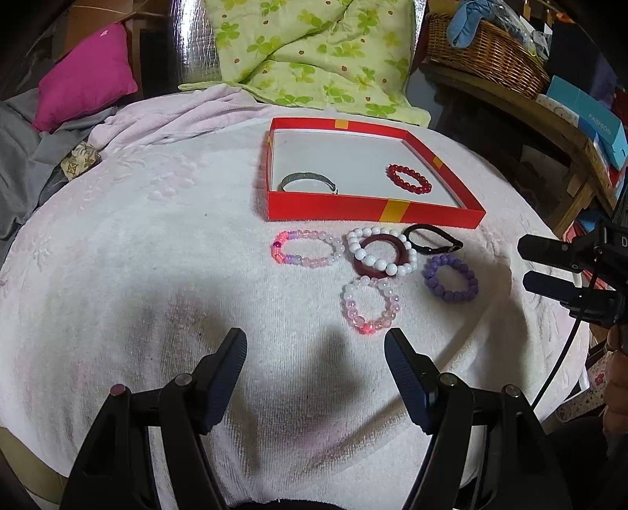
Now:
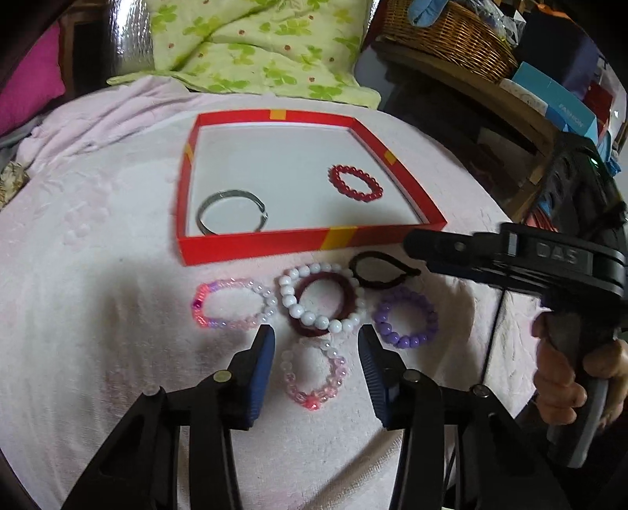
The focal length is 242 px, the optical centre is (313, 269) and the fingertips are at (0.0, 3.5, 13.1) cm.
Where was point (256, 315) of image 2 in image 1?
[326, 257]
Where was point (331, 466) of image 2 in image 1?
[378, 397]
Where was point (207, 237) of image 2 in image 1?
[290, 194]
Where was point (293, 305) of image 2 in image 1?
[358, 250]
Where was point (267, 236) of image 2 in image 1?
[338, 198]
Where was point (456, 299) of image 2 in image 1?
[494, 273]
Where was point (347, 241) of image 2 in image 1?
[402, 213]
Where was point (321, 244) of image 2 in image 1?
[381, 213]
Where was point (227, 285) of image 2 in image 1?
[303, 235]
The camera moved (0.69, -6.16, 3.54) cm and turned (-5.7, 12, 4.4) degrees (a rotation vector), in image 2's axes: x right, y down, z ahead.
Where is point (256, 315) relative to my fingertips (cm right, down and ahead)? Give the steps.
Match in image 1: (326, 257)
Lens distortion: small
Without the rotation = (326, 257) rotated by (5.7, -12, -4.4) degrees = (273, 233)
Parallax in y = 233 - 315 = -82 px
Pixels from centre = 233 - 269 = -36 px
Depth = (focal length * move down - pixels from centre * move ahead) / parallax = (242 * (-6.16) - (-36) * 3.54) / (-82) = (-1490.72 - (-127.44)) / (-82) = -1363.28 / (-82) = 16.6 cm
Right of the camera ~ -4.0 cm
Down from the camera ~ 3.3 cm
From the fingertips = (right, down, depth) - fingertips = (-4.0, 3.3, 16.6) - (0.0, 3.5, 13.1) = (-4.0, -0.2, 3.5) cm
Is that point where the fingertips would close? no
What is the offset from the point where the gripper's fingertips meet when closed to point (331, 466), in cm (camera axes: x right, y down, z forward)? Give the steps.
Match in image 1: (378, 397)
Lens distortion: too large to triangulate
Estimated depth ~ 11.6 cm
Right of the camera ~ 1.1 cm
Down from the camera ~ 12.7 cm
From the fingertips = (right, down, depth) - fingertips = (1.1, 12.7, 11.6) - (0.0, 3.5, 13.1) = (1.1, 9.2, -1.5) cm
Is that point where the fingertips would close? no
